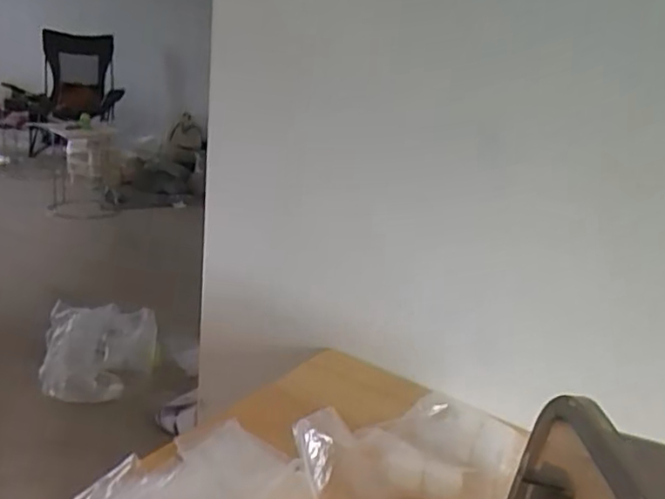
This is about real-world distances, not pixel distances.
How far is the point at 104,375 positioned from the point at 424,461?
1225mm

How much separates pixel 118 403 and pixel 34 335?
0.414 metres

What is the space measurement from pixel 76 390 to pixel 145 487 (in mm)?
1143

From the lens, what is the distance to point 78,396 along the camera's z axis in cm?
158.4

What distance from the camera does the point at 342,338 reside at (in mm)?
1030

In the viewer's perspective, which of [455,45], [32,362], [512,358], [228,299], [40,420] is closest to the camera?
[455,45]

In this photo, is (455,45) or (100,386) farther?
(100,386)

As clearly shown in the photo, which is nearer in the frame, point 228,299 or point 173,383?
point 228,299

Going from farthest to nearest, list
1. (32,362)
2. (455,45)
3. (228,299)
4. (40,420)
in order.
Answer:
(32,362) > (40,420) > (228,299) > (455,45)

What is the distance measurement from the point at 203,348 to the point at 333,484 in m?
0.621

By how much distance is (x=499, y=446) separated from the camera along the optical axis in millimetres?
638

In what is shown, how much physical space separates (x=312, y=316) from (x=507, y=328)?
34.8cm

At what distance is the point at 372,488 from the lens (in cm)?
59.7

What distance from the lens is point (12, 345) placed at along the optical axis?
1.782m

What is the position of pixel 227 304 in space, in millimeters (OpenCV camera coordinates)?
(-185, 97, 1099)

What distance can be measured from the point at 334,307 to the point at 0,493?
0.894 m

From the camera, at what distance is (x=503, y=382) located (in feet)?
2.686

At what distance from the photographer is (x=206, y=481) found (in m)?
0.566

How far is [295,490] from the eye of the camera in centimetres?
58.9

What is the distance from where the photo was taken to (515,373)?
0.805 metres

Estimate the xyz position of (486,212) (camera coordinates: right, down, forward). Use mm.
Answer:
(204, -49, 813)

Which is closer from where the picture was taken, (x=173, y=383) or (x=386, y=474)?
(x=386, y=474)

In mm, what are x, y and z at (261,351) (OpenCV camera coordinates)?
(-127, 181, 1104)
